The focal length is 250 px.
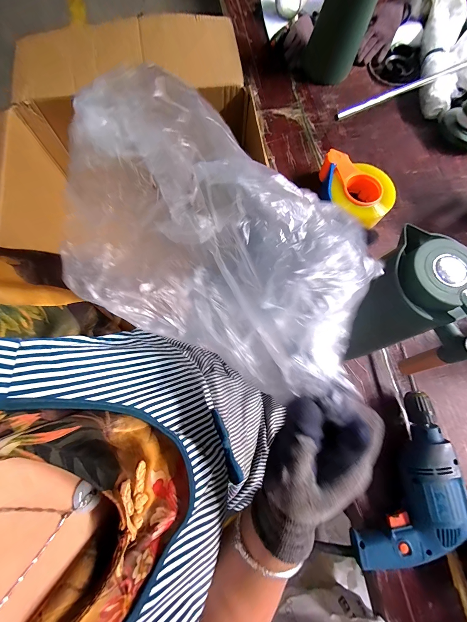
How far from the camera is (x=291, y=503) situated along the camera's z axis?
6.91 inches

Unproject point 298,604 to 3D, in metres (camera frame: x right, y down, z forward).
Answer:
(0.114, 0.516, 0.437)

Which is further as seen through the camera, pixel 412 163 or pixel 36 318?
pixel 412 163

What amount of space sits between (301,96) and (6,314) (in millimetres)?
838

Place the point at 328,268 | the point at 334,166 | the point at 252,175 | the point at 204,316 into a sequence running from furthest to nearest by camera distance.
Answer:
the point at 334,166 > the point at 204,316 > the point at 328,268 > the point at 252,175

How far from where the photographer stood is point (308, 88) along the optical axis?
0.674m

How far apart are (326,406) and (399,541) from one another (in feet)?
1.286

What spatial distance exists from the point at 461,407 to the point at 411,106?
2.461 feet

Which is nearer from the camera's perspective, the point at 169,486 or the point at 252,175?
the point at 252,175

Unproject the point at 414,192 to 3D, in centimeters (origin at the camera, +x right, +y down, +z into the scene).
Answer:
(43.9, -29.0, 60.4)

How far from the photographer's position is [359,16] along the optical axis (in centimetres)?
56.6

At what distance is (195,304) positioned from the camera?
0.187 m

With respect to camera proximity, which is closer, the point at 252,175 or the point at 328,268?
the point at 252,175

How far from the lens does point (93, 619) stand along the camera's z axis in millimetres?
148

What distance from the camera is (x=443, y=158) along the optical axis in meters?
0.633

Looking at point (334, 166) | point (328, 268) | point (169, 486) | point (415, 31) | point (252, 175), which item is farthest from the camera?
point (415, 31)

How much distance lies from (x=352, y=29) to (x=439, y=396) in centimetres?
84.0

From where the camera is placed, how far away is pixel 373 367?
474 mm

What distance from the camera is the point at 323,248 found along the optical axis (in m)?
0.147

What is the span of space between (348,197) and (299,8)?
0.669 meters

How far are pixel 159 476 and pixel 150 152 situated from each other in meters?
0.243

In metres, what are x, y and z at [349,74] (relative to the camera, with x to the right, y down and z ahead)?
(0.329, -0.674, 0.706)

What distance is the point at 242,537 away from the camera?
0.238 meters
